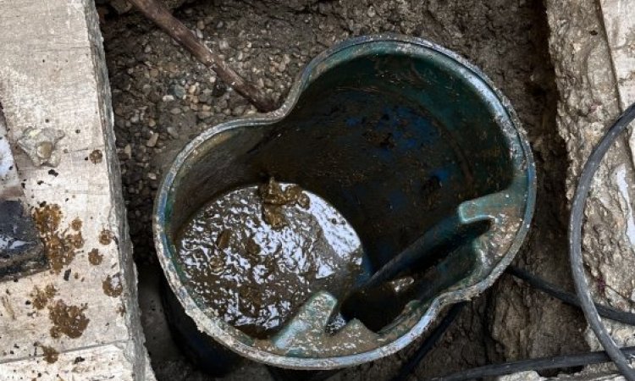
How wide is the stone at pixel (41,146), so I know how far to open the claw?
Answer:
7 cm
